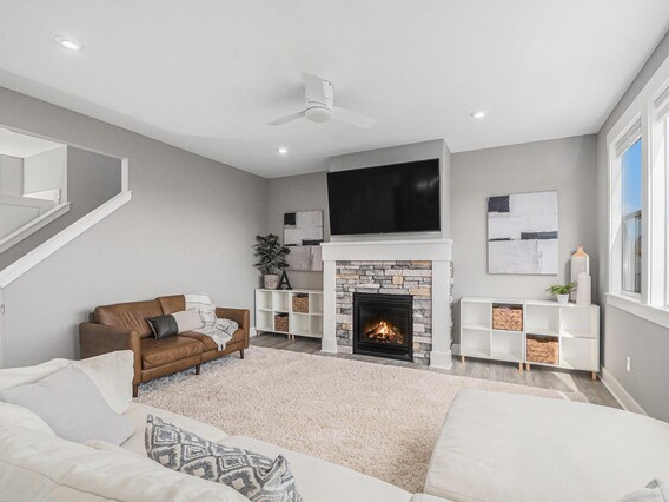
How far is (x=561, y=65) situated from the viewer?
246 centimetres

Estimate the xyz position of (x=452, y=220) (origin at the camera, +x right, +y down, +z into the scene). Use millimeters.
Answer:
(1631, -412, 4516)

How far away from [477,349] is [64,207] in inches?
224

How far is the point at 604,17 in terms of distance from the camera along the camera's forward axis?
77.5 inches

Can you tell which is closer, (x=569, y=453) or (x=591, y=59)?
(x=569, y=453)

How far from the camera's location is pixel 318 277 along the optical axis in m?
5.55

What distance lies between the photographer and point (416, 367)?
395 centimetres

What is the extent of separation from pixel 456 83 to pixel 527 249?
93.5 inches

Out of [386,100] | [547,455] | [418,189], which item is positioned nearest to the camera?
[547,455]

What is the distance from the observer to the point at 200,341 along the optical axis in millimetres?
3563

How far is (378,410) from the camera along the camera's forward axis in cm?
275

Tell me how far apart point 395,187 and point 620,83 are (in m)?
2.28

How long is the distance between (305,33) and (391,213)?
8.17 feet

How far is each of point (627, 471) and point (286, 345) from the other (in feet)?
13.7

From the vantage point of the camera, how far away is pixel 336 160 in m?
4.75

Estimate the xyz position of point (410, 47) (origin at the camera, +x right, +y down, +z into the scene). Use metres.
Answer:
(0.53, -1.41, 2.29)

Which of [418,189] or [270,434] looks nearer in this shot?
[270,434]

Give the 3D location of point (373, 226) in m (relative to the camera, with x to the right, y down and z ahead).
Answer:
(0.53, -0.32, 4.41)

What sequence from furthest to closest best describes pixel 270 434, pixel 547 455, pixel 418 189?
pixel 418 189
pixel 270 434
pixel 547 455

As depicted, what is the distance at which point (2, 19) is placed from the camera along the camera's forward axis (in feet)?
6.76

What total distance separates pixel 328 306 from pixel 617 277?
3.33 m

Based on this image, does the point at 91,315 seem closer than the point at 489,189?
Yes

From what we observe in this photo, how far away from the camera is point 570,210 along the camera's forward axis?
3.92m
